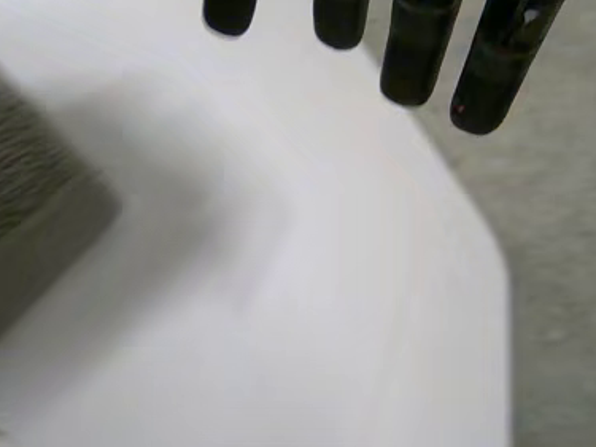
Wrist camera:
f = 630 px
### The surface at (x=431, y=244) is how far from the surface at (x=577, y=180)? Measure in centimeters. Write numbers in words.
Twenty-one centimetres

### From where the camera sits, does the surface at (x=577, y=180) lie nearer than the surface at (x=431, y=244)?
No

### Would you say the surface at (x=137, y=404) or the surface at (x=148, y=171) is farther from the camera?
The surface at (x=148, y=171)

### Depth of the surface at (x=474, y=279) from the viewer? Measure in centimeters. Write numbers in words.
Fifty centimetres

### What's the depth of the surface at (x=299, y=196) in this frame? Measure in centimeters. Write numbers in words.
Thirty-two centimetres

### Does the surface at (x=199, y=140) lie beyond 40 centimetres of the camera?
No

